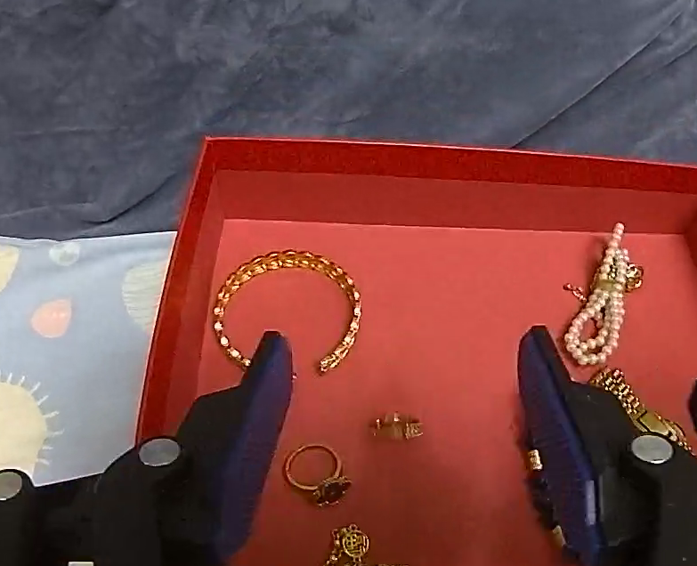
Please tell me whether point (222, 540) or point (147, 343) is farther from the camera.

point (147, 343)

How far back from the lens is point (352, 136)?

62.9 cm

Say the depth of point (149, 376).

15.5 cm

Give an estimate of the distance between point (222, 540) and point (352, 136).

59.5 cm

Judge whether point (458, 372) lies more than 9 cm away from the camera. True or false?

true

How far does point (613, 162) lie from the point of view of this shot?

21.3 cm

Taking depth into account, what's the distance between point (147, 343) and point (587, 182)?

19.8 cm

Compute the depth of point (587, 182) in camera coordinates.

22.3 cm

